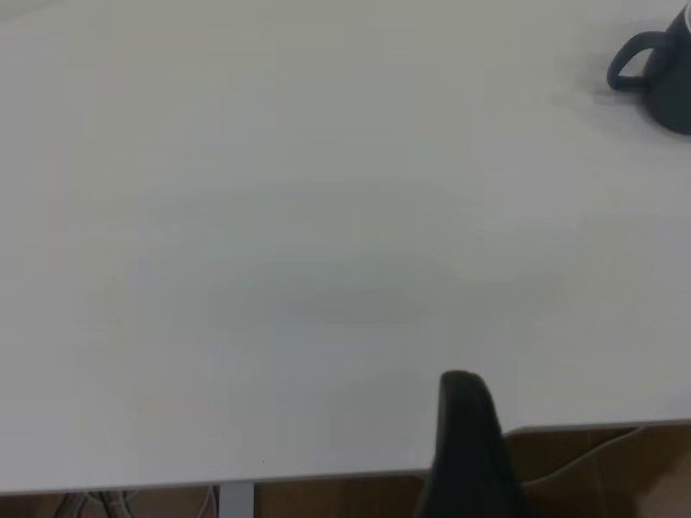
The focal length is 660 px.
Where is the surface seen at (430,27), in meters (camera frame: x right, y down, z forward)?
(0.072, -0.224, 0.620)

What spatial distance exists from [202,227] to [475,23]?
31.9 cm

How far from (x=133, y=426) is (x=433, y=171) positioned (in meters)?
0.307

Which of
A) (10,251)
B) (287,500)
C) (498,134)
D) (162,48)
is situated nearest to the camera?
(10,251)

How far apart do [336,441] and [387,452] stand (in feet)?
0.118

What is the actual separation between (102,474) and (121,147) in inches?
10.63

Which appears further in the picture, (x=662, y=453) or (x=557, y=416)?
(x=662, y=453)

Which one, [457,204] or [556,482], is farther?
[556,482]

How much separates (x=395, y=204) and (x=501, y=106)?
13.6 centimetres

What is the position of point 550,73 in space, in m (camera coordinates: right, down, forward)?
(0.176, -0.173, 0.596)

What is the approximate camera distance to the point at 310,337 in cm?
49.5

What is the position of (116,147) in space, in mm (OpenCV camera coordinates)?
(-202, -102, 568)

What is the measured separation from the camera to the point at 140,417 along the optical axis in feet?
1.546

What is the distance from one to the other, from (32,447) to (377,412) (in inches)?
9.48

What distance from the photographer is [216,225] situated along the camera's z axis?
53.6 centimetres

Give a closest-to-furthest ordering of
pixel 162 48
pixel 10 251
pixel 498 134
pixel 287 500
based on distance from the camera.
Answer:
pixel 10 251 → pixel 498 134 → pixel 162 48 → pixel 287 500

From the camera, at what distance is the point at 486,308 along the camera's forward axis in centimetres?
50.3

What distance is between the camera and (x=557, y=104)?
1.911 feet

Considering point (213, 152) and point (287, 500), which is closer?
point (213, 152)

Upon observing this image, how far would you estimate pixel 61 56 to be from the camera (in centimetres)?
61.0

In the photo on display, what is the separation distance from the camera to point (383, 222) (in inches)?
21.07

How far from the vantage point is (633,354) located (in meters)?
0.488

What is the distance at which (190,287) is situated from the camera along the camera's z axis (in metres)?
0.513
